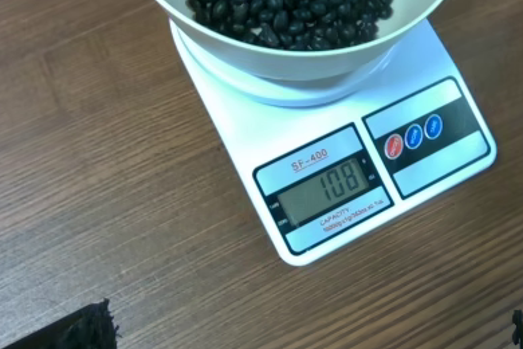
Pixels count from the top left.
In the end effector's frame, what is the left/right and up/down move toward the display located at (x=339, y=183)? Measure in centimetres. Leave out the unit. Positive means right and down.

0.7, 4.3

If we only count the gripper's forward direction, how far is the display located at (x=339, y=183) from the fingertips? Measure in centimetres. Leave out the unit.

15.6

